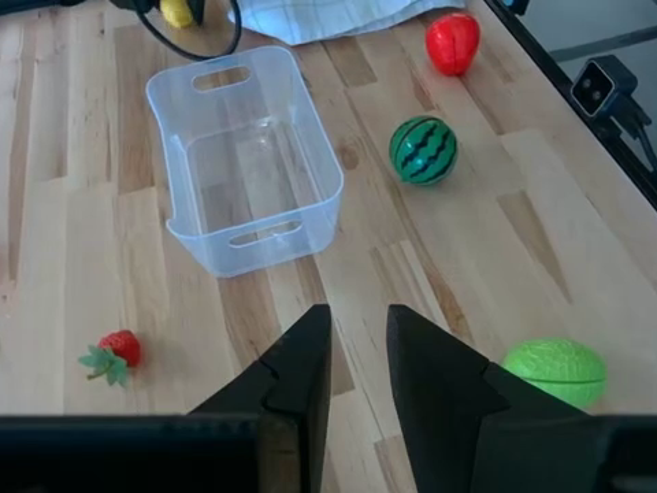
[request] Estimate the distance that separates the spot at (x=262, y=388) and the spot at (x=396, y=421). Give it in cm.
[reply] 29.0 cm
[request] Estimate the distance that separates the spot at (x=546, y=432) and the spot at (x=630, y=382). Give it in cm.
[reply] 36.4 cm
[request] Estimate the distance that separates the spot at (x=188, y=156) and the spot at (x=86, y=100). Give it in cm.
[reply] 16.6 cm
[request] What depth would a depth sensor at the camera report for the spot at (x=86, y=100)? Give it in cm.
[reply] 51.9 cm
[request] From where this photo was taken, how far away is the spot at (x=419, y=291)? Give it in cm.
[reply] 37.9 cm
